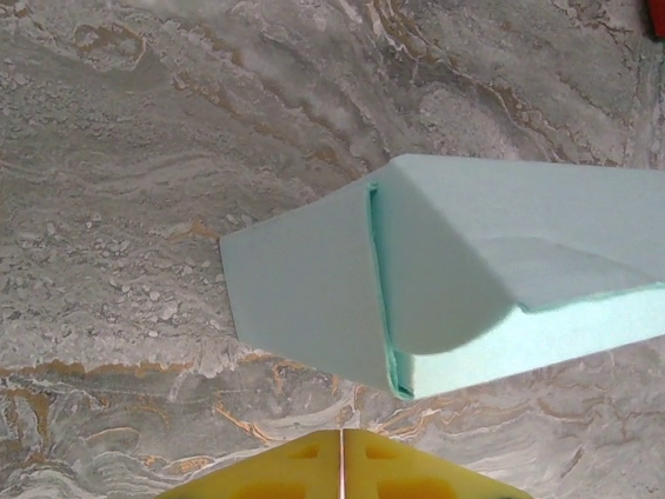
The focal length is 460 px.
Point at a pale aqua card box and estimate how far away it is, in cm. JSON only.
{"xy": [444, 273], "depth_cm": 7.5}
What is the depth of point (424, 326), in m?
0.080
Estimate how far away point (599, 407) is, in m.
0.281
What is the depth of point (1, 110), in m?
0.142
